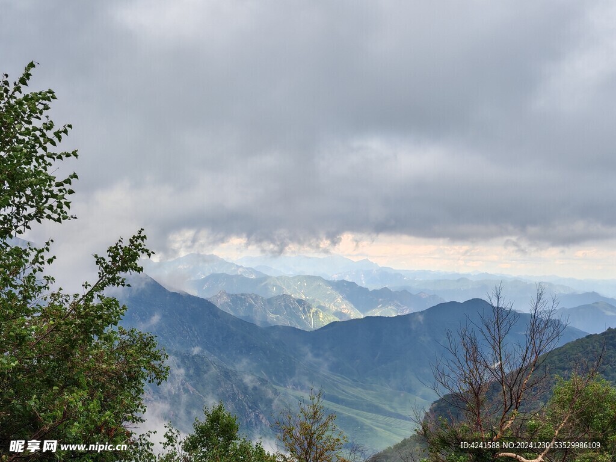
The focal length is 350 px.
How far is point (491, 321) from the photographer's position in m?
19.4

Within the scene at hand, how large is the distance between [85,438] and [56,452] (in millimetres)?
2979

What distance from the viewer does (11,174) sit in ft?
43.0

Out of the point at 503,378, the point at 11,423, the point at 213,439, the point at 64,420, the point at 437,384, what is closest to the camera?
the point at 64,420

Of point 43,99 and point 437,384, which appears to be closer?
point 43,99

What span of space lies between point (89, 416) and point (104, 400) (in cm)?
893

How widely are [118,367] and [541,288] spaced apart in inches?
930

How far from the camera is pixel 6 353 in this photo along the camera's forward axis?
1345cm

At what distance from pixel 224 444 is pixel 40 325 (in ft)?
147

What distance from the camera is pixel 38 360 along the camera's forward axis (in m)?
13.6

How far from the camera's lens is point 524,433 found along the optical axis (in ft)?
81.7

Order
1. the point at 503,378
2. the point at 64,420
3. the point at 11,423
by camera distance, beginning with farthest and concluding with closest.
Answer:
the point at 503,378 > the point at 11,423 > the point at 64,420

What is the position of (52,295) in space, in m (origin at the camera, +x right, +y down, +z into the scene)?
(-15.09, 3.82, 20.55)

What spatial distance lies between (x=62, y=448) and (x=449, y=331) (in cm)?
2107

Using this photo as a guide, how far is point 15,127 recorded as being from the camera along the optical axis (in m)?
14.0

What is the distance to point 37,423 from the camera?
45.4ft

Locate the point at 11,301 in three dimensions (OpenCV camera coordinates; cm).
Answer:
(-1321, 315, 1551)

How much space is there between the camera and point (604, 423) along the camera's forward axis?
33094mm

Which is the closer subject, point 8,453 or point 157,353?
point 8,453

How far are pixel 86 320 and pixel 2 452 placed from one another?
5.13 meters

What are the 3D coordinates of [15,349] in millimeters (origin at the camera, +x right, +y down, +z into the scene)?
(-10749, 4373, 12797)

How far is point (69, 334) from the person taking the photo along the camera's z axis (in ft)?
42.7

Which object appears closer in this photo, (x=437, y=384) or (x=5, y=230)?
(x=5, y=230)
